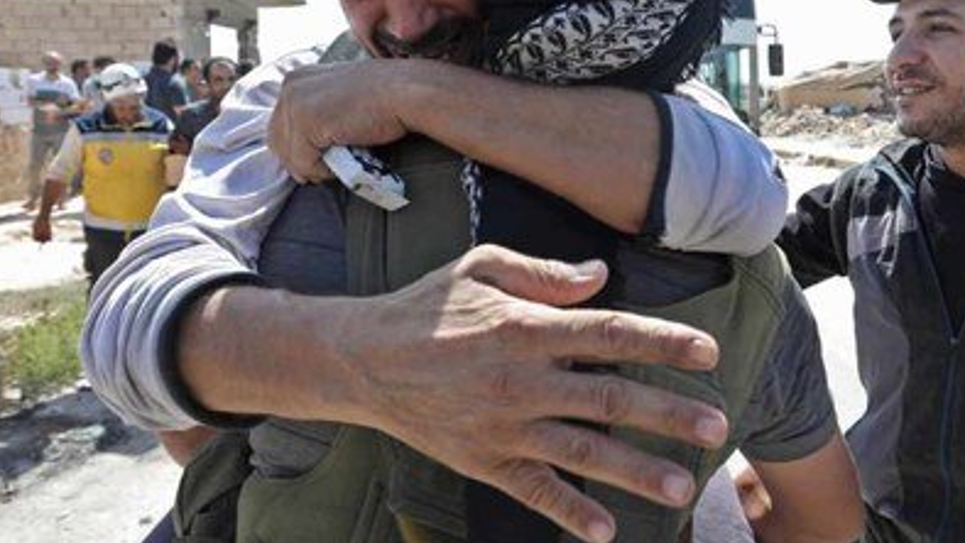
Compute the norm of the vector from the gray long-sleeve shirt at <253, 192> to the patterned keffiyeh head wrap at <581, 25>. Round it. 32 cm
